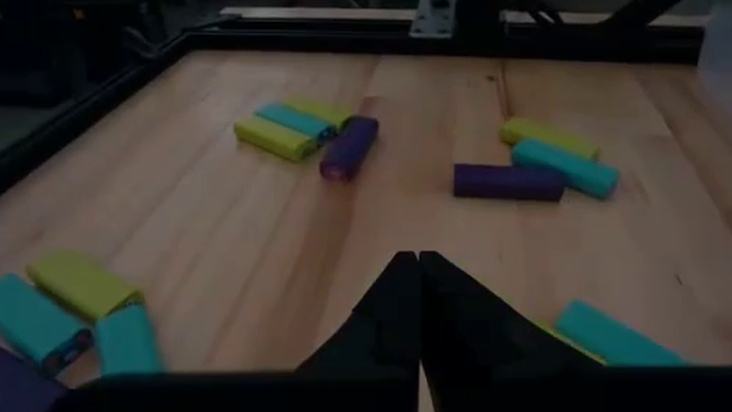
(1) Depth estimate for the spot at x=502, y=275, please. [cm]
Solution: 27.4 centimetres
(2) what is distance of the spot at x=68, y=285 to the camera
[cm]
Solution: 26.5 centimetres
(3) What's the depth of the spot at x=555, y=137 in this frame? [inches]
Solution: 14.4 inches
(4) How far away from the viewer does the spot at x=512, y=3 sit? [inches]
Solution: 21.3 inches
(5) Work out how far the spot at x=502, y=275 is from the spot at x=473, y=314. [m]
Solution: 0.212 metres
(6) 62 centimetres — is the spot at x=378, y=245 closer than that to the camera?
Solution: yes
